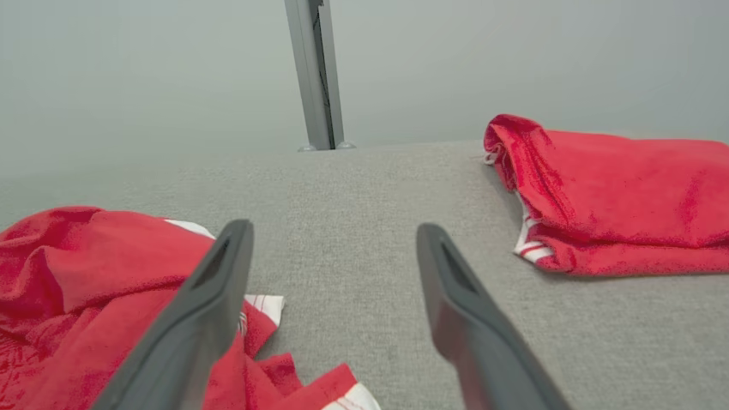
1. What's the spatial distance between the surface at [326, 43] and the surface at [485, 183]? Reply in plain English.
Around 417 millimeters, point to point.
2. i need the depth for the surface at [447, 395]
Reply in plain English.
Close to 191 millimeters.
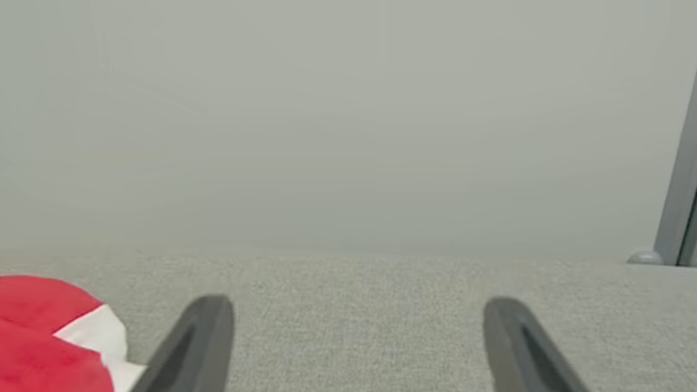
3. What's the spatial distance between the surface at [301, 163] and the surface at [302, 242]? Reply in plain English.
Around 93 millimeters, point to point.
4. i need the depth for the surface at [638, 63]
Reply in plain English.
Close to 637 millimeters.
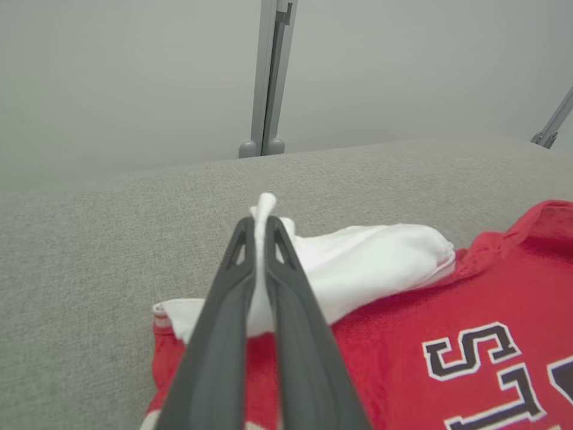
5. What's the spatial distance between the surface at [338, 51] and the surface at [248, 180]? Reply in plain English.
Around 432 millimeters, point to point.
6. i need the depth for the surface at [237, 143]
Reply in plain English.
Close to 618 millimeters.
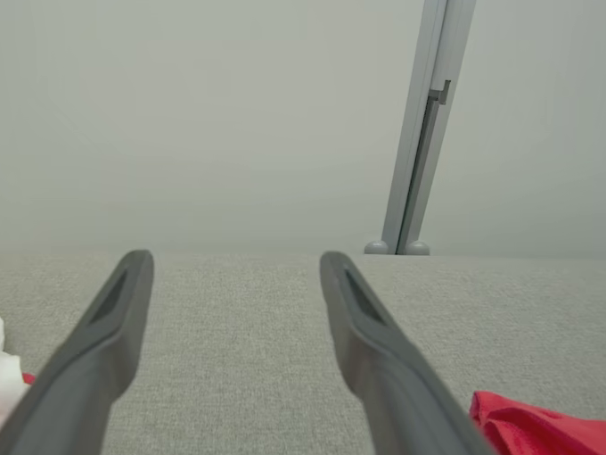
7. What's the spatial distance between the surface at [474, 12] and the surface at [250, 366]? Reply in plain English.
Around 578 millimeters, point to point.
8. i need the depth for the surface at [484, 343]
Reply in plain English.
Close to 319 millimeters.
